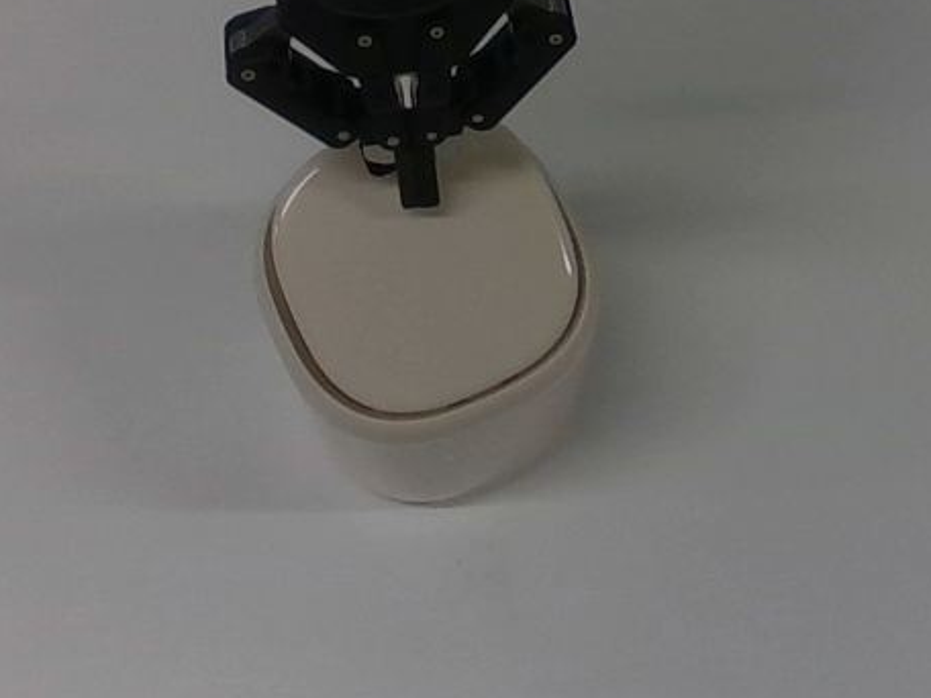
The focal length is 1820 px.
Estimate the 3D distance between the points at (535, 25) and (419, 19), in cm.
4.4
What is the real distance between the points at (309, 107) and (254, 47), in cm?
3.1
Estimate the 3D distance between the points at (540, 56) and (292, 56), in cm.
8.9
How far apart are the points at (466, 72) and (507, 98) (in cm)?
2.4
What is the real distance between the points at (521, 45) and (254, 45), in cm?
9.5
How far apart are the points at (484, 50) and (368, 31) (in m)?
0.064
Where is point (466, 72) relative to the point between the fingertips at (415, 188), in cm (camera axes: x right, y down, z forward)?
2.2, -4.5, -3.3
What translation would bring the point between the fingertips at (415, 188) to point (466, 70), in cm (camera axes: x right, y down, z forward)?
2.2, -4.6, -3.3
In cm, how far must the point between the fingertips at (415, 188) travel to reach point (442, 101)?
6.9
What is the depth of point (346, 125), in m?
0.673
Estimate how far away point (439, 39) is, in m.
0.637
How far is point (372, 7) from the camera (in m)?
0.598
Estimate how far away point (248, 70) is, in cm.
64.3
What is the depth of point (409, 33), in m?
0.644
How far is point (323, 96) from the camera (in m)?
0.684
